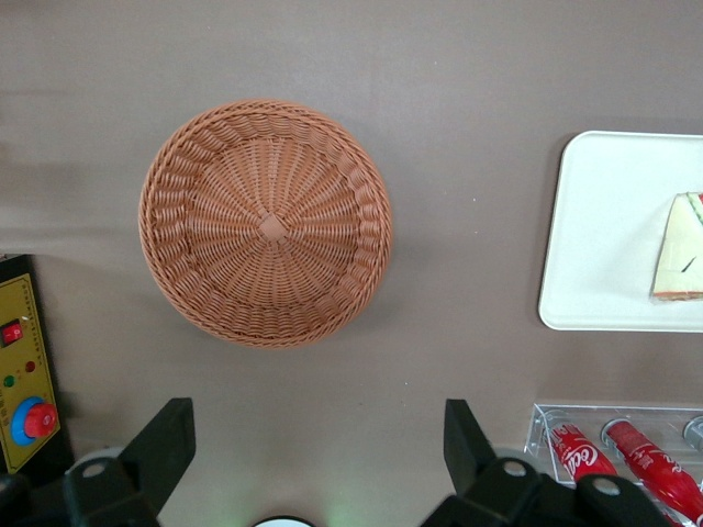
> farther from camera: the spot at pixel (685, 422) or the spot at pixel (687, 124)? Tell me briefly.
The spot at pixel (685, 422), I'd say.
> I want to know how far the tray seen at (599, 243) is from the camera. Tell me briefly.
Somewhere near 22in.
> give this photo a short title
wicker basket and food on a grey table
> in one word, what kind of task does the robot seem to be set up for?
pick-and-place
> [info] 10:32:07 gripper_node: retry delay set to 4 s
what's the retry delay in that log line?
the retry delay is 4 s.
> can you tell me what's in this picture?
a robot gripper's black fingers are over a grey surface with a round woven basket, a white tray holding a wedge-shaped food item, a clear bin of red bottles and a yellow control panel with buttons.
